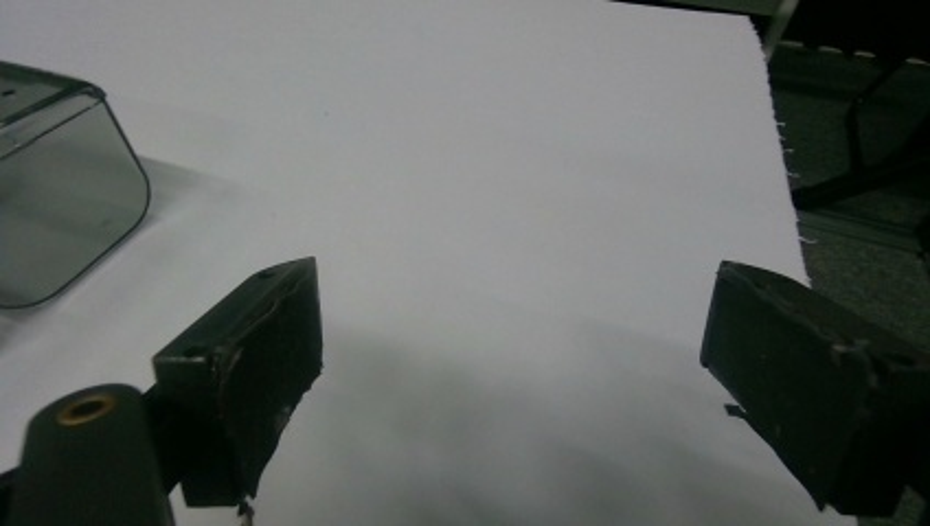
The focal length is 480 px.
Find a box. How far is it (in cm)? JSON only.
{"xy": [60, 187], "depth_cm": 14.3}
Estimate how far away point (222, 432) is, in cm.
6.4
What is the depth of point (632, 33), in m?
0.309
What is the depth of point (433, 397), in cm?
13.2
